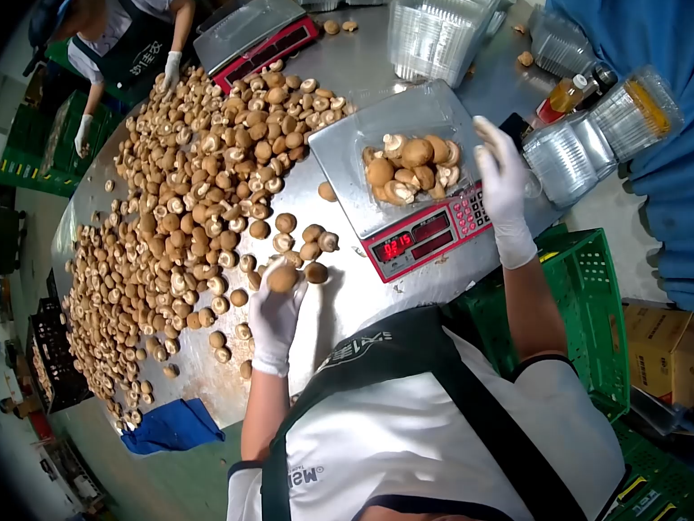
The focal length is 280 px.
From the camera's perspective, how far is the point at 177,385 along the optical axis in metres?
0.615

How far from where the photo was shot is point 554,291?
2.127 ft

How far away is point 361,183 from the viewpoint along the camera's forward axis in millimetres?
454

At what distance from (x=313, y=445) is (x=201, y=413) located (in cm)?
59.2

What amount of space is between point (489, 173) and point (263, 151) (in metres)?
0.460

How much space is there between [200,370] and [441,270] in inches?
25.46

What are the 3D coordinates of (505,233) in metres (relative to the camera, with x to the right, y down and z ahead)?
(0.199, -0.035, 0.308)

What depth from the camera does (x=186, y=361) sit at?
0.621m

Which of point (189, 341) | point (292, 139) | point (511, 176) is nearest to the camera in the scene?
point (511, 176)

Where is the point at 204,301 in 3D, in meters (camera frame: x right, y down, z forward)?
(-0.355, 0.100, 0.615)

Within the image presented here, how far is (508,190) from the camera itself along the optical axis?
0.929 ft

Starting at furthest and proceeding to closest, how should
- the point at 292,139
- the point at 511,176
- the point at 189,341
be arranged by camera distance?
the point at 189,341 → the point at 292,139 → the point at 511,176

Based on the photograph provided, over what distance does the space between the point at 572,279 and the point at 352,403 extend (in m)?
0.757

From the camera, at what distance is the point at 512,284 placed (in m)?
0.331

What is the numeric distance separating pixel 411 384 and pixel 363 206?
0.302m

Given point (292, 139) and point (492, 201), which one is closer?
point (492, 201)

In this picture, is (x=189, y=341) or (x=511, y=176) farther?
(x=189, y=341)

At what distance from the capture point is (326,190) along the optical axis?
1.789 ft

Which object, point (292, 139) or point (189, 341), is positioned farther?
point (189, 341)

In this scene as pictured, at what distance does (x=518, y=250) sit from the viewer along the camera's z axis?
0.304m

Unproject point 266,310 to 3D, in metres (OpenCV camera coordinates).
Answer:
(-0.119, 0.073, 0.392)

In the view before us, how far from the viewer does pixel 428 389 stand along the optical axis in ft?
0.748

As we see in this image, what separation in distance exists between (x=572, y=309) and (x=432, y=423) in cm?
74.1
